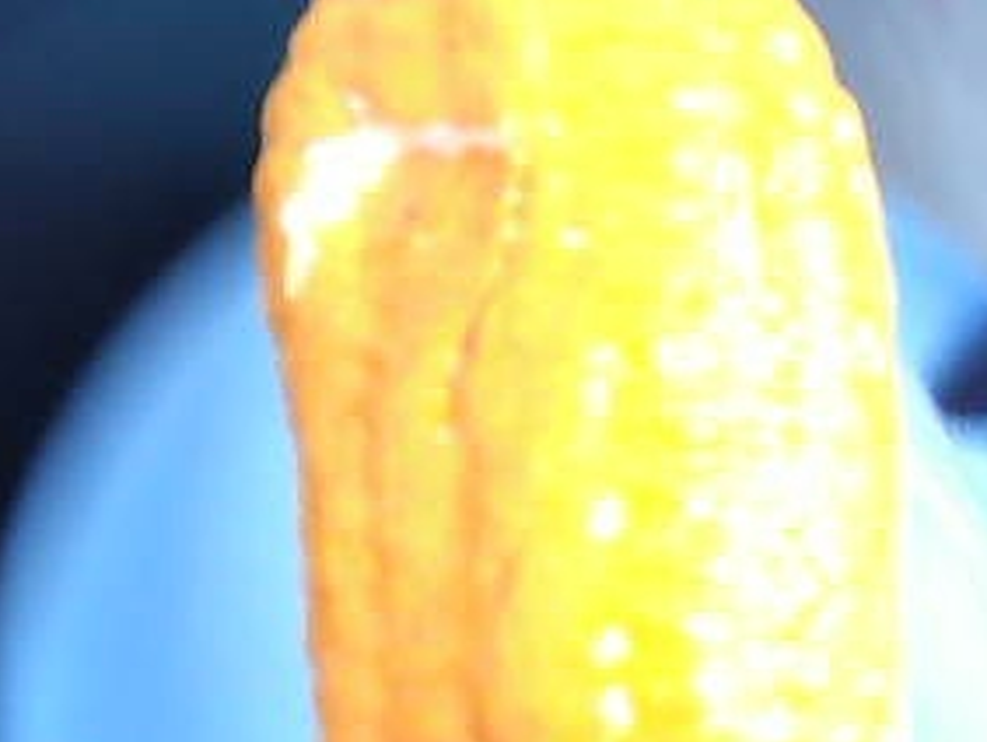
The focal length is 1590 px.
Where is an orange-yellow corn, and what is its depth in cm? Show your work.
Position in the image: (579, 267)
Edges: (315, 677), (901, 618)
Apparent size = sqrt((901 - 315)^2 + (677 - 618)^2) = 589 px
Real size ≈ 3.7 cm
Distance from the camera = focal length * real size / apparent size = 1590 * 3.7 / 589 = 10.0 cm
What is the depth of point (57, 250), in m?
0.302
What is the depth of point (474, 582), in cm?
9.1
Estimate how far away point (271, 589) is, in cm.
25.3
